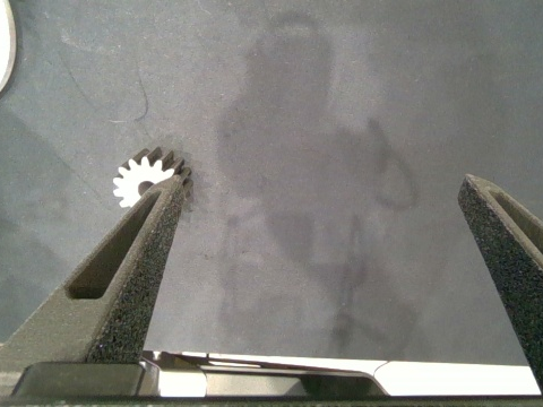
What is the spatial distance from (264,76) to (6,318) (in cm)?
33.0

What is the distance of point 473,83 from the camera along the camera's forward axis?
25.9 centimetres

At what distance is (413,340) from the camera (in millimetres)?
359

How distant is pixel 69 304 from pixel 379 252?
0.917 feet

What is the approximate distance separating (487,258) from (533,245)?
2.0 centimetres

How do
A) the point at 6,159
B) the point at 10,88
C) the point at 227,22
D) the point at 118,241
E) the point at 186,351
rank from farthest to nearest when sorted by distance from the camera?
the point at 186,351
the point at 6,159
the point at 10,88
the point at 227,22
the point at 118,241

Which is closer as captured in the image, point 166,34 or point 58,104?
point 166,34

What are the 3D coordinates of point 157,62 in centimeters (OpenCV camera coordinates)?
(-7.9, -9.9, 26.0)

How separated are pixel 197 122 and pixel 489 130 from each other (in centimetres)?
22.2

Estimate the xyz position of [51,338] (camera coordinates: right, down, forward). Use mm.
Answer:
(-40, 25, 69)

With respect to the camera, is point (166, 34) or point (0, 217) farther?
point (0, 217)

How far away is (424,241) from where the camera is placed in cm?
31.3

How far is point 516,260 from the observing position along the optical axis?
9.1cm

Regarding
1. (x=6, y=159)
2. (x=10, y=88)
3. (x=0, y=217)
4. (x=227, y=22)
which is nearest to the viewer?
(x=227, y=22)

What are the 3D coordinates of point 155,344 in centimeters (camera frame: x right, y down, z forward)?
(-11.4, 13.9, 36.6)

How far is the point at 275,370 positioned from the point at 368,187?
0.907ft

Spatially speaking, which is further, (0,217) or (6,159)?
(0,217)

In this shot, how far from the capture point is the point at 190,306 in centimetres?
34.6

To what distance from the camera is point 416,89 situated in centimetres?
26.2

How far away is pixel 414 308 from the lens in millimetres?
342

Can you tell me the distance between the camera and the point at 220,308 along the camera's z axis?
0.346 m

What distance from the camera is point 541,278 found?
81 mm

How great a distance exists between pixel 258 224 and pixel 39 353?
9.66 inches
